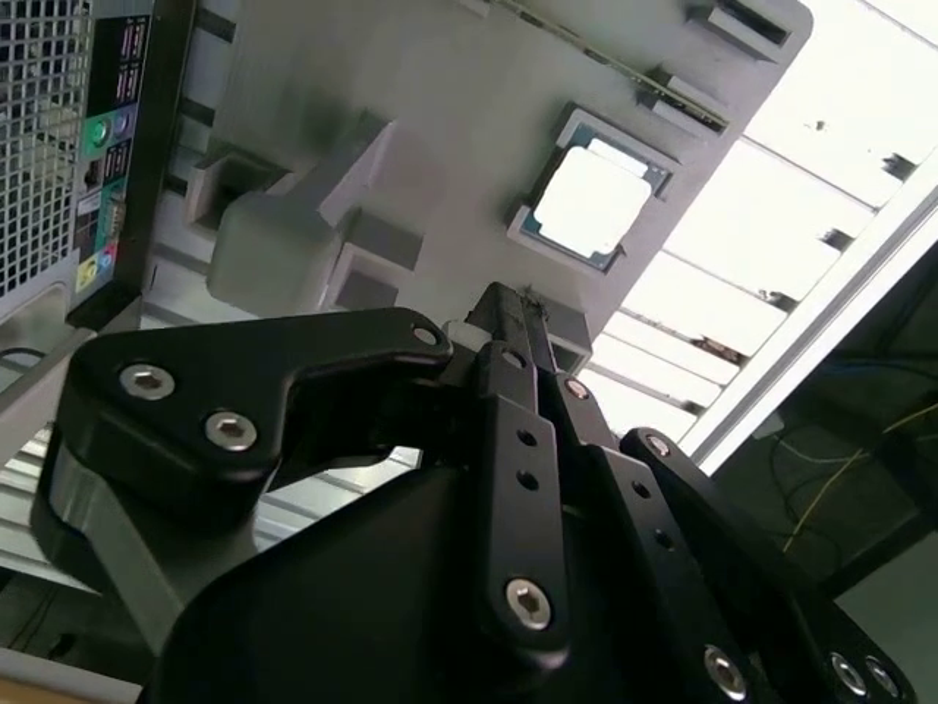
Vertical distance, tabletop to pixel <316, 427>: 7.9 inches
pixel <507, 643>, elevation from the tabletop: 9.6 inches
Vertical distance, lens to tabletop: 10.9 inches
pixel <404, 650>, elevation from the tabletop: 9.6 inches
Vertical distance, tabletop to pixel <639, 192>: 0.7 inches
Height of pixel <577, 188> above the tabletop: 0.7 inches
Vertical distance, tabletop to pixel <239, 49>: 0.0 inches
